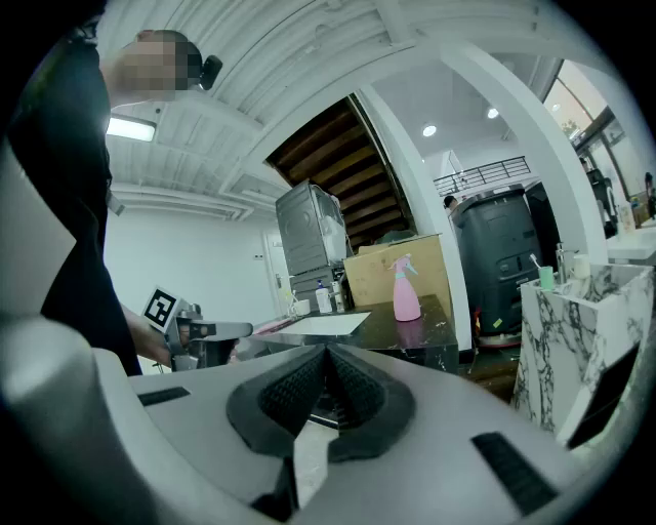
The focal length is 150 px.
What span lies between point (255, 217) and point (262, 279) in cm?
128.9

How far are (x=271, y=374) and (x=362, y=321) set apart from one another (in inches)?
22.12

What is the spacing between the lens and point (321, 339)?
1.550 feet

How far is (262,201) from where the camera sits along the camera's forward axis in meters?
2.385

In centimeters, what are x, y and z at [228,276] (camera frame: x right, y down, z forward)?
(-165.0, 18.2, 230.4)

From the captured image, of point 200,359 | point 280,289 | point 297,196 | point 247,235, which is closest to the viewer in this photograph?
point 200,359

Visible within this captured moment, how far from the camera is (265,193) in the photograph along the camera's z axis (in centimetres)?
243.3

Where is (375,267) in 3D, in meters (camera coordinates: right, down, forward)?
(0.250, 0.010, 0.790)

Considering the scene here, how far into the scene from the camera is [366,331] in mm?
454

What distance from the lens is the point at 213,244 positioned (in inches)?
86.92

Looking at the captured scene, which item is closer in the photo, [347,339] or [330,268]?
[347,339]

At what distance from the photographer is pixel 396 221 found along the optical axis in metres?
2.466

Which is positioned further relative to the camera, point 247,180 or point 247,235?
point 247,235

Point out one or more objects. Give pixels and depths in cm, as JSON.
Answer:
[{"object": "bottle", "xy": [407, 291], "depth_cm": 44.8}]

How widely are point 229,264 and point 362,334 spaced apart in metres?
2.633

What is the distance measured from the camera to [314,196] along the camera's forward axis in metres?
1.330

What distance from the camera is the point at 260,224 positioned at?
304.8 centimetres

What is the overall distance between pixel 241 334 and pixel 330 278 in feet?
3.405
